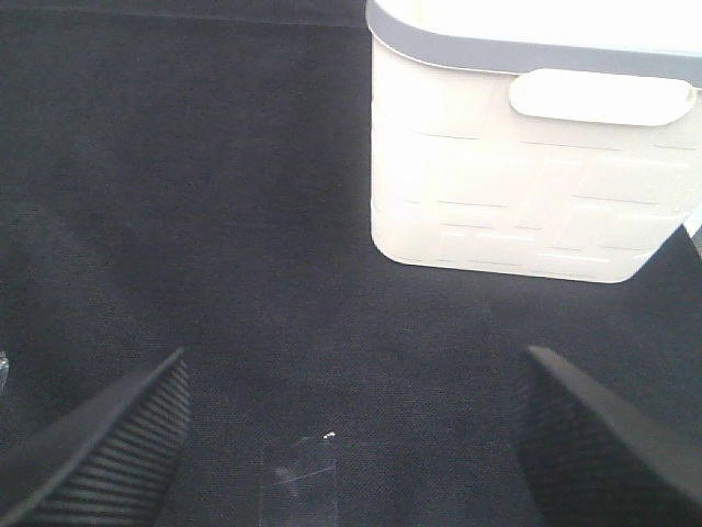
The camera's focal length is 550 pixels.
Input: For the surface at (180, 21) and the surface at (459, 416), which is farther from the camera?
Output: The surface at (180, 21)
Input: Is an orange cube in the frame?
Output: No
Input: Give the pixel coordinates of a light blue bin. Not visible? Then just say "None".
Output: None
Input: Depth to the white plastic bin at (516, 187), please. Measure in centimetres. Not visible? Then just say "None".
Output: 35.8 cm
